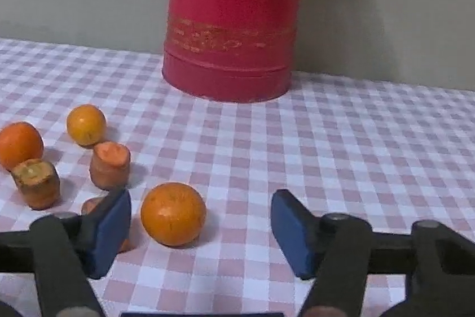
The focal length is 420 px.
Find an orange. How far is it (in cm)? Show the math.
Pixel: (174, 213)
Edge pixels: (142, 203), (203, 224)
Span in the image = √((203 - 142)² + (224 - 203)²) = 65 px
Actual span ≈ 3.8 cm
Depth = focal length × actual span / span in the image = 420 × 3.8 / 65 = 24.6 cm
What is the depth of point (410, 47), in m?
0.551
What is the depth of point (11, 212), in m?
0.257
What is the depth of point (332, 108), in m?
0.457
